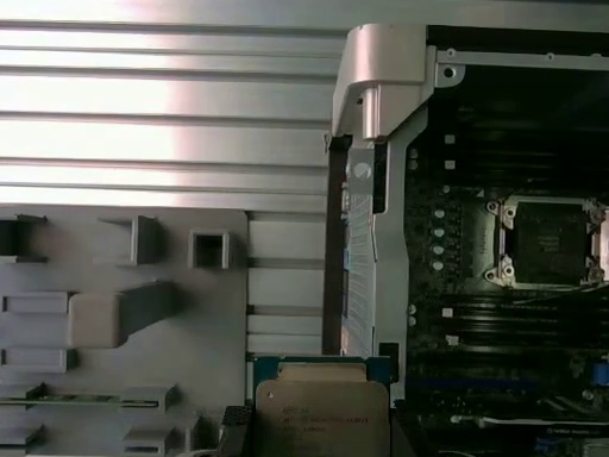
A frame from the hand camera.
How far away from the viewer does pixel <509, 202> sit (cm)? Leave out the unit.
38.4
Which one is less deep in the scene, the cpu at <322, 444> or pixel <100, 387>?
cpu at <322, 444>
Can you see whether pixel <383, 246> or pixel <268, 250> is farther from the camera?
pixel <268, 250>
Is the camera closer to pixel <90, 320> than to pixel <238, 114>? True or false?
True
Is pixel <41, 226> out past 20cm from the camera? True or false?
True
